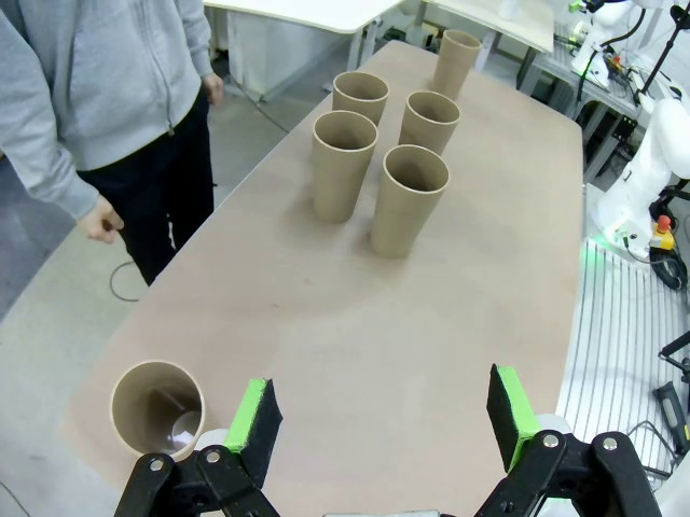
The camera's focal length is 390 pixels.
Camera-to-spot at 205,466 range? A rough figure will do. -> About 8 cm
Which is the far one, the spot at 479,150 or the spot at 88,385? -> The spot at 479,150
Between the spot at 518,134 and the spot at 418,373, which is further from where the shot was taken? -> The spot at 518,134
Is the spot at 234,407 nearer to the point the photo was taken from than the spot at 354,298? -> Yes
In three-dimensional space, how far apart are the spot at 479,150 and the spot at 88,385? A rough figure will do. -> About 82 cm
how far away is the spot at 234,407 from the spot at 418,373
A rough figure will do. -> About 24 cm
